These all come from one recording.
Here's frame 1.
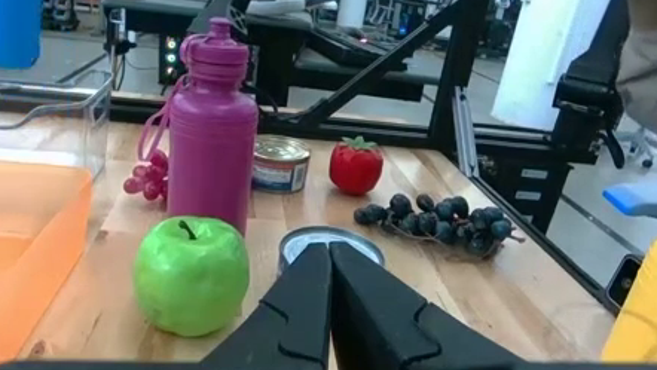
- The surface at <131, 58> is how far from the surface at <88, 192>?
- 0.948 m.
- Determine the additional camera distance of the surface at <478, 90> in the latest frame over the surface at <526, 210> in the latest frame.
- 3.529 m.
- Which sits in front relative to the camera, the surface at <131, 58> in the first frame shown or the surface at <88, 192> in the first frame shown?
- The surface at <88, 192> in the first frame shown.
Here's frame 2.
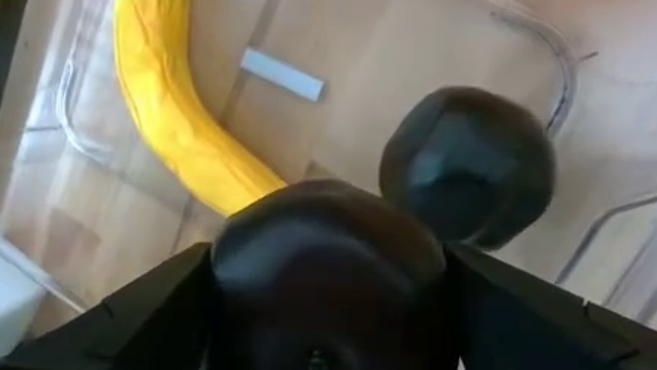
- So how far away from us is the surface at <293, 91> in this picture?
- 0.216 m.
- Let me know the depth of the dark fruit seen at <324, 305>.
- 0.085 m.
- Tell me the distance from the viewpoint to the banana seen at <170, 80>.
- 0.196 m.
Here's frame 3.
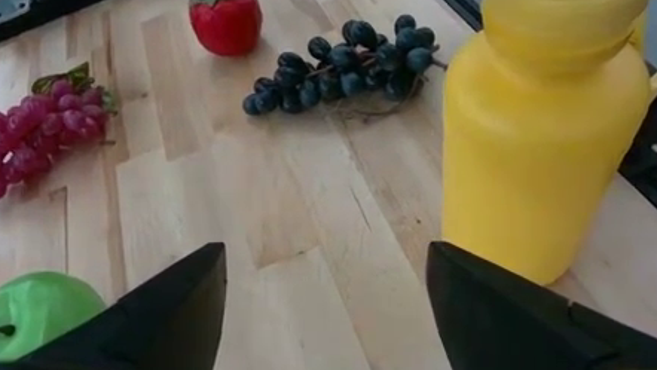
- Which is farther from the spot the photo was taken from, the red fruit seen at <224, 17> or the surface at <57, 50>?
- The surface at <57, 50>.
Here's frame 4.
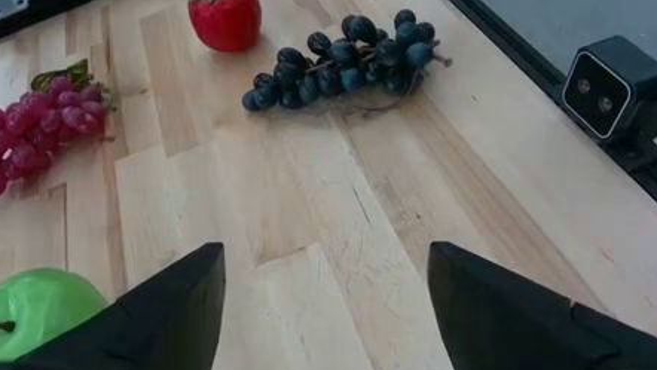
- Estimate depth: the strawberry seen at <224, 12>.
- 0.396 m.
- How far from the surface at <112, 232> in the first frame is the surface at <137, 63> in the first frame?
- 0.914 m.
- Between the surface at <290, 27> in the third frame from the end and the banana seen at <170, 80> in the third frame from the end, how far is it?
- 0.058 m.
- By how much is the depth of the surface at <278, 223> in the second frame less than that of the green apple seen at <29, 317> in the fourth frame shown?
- 0.148 m.
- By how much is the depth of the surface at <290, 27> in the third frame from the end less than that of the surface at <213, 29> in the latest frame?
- 0.194 m.
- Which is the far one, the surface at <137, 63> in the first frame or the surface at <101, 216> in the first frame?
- The surface at <137, 63> in the first frame.
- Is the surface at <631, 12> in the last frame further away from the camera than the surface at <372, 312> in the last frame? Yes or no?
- Yes.
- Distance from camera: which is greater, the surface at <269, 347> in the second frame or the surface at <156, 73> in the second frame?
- The surface at <156, 73> in the second frame.
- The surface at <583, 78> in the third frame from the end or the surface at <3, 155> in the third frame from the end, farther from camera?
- The surface at <3, 155> in the third frame from the end.
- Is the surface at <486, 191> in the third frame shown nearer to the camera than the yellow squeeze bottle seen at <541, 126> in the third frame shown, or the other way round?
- The yellow squeeze bottle seen at <541, 126> in the third frame shown.
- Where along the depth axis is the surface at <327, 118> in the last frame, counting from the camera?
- 0.372 m.
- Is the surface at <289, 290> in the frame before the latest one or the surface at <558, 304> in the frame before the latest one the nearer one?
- The surface at <558, 304> in the frame before the latest one.
